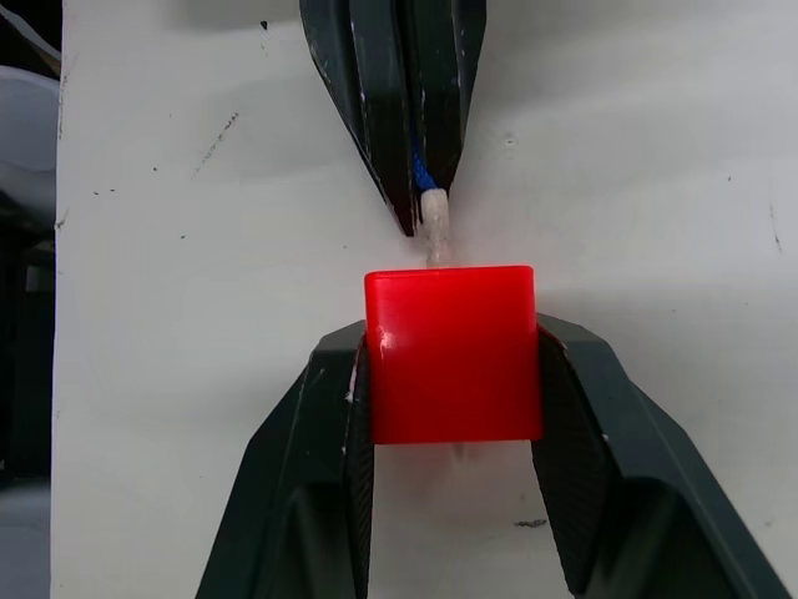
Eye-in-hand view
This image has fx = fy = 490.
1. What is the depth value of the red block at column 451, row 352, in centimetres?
8.1 cm
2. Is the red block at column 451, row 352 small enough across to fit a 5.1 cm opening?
Yep
